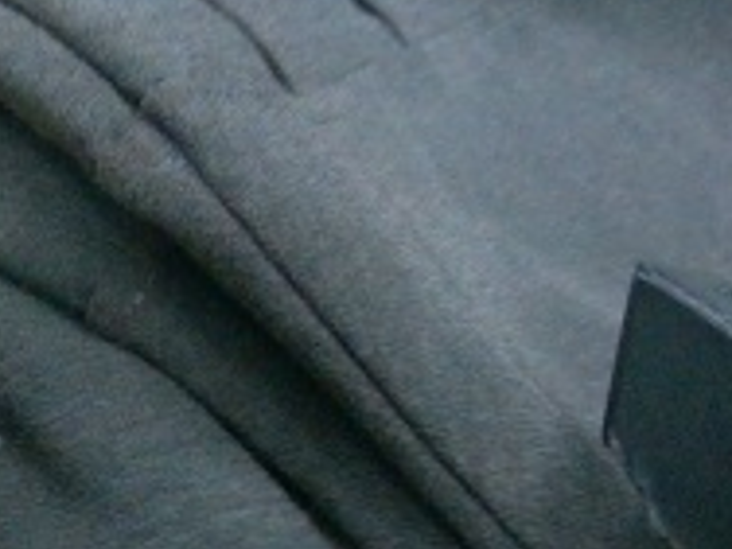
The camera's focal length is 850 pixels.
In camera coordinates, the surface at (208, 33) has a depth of 11.9 cm.
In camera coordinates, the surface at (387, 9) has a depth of 16.9 cm.
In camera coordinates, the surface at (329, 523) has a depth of 10.5 cm.
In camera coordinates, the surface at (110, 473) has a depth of 10.2 cm.
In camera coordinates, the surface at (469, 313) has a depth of 9.4 cm.
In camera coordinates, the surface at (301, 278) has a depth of 9.0 cm.
